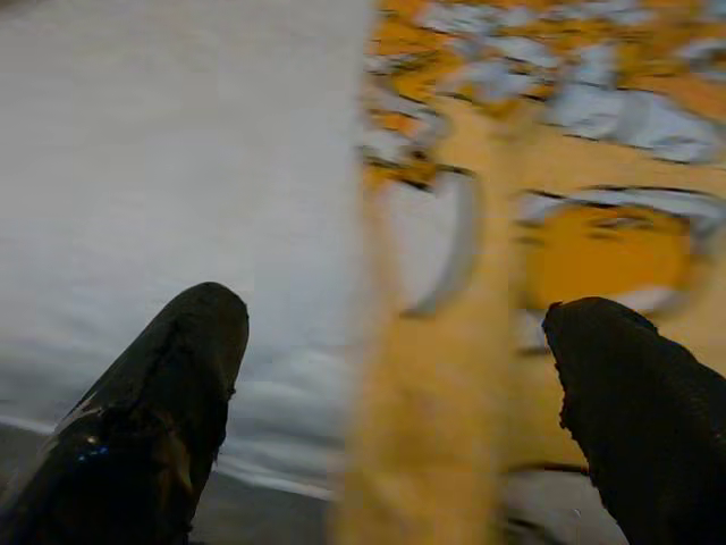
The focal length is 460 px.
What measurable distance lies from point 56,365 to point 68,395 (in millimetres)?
25

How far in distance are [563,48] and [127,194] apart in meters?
0.611

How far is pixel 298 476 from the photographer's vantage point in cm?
33.7

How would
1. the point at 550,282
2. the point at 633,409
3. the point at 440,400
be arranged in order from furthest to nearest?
the point at 550,282 > the point at 440,400 > the point at 633,409

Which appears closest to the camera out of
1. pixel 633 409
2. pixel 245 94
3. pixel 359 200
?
pixel 633 409

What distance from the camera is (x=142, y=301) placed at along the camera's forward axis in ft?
1.140

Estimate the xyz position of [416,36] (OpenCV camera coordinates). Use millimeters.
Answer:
(85, -362, 713)

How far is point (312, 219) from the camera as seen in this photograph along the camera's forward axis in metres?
0.394

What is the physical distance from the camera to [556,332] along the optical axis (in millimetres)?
103

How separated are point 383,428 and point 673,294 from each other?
0.214 m

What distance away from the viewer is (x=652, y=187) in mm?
395

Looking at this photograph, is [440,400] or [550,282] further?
[550,282]

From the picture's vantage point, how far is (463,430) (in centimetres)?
26.3

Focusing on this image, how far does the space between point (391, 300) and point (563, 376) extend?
20.4cm

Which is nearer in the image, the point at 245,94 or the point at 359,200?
the point at 359,200

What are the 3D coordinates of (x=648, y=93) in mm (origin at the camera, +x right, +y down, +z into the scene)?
(330, -205, 531)

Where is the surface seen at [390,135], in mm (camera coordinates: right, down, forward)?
(29, -139, 476)

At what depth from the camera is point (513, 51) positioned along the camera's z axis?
63.1cm

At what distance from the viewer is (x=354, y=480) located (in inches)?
11.82

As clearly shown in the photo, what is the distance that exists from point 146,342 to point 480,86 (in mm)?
443

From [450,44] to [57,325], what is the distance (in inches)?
22.27

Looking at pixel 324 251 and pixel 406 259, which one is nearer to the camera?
pixel 406 259

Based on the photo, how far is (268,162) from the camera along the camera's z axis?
0.461 meters
